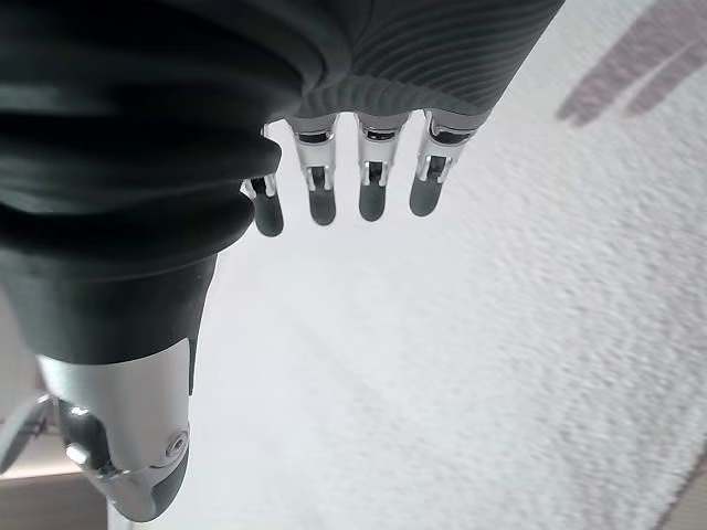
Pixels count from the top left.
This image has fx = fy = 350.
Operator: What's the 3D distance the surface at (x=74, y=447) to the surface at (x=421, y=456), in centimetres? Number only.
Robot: 28.6
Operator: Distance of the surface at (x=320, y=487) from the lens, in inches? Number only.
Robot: 14.9
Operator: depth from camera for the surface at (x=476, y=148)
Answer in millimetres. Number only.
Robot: 293
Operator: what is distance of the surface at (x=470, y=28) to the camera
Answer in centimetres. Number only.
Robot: 6.9
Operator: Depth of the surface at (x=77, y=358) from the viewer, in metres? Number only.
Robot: 0.062
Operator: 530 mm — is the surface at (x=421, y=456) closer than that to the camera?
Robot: yes
